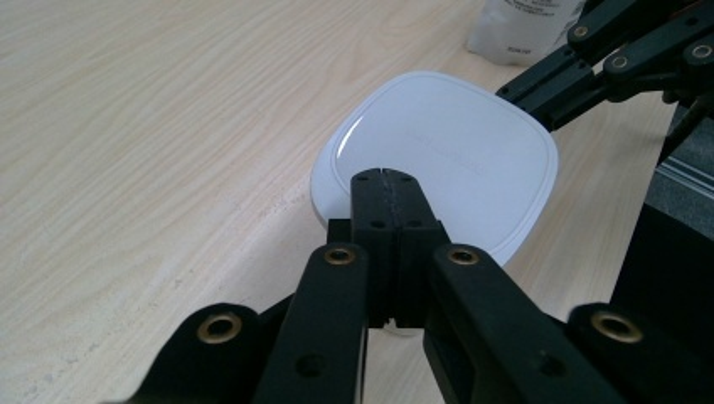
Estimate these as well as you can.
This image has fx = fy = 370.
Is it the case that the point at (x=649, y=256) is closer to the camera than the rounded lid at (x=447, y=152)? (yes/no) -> no
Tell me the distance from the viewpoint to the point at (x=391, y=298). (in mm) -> 86 mm
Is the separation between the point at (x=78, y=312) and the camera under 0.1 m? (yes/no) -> no
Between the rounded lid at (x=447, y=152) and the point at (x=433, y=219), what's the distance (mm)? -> 43 mm
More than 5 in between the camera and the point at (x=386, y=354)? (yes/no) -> yes
